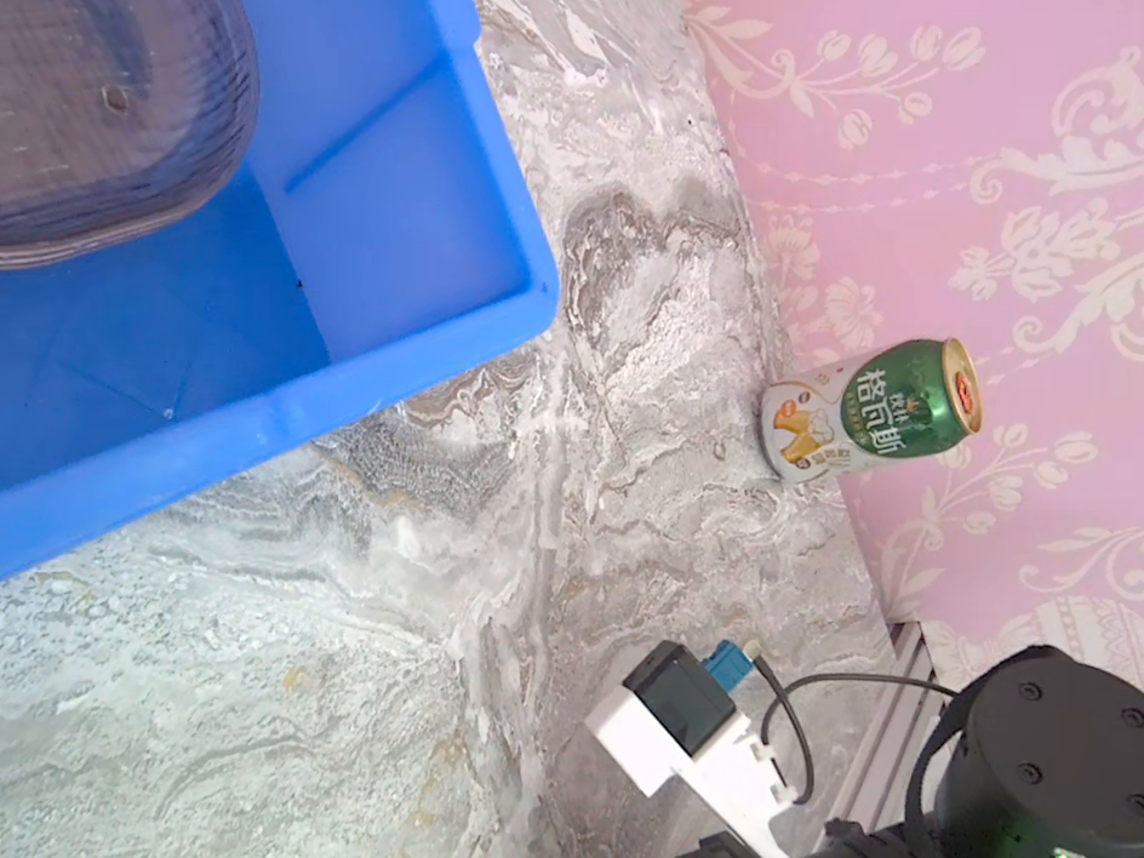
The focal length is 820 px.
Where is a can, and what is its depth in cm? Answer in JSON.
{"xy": [865, 410], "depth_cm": 47.2}
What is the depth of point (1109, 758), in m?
0.23
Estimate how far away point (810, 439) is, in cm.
49.9
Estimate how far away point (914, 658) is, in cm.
65.6
